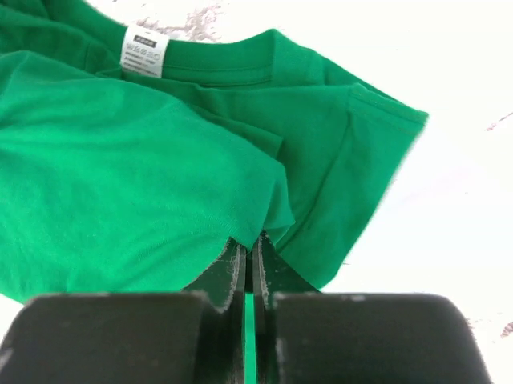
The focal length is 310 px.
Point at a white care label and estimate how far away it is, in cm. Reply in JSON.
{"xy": [143, 50], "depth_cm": 19.7}
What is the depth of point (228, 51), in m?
0.187
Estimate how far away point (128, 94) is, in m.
0.161
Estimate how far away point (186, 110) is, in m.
0.170
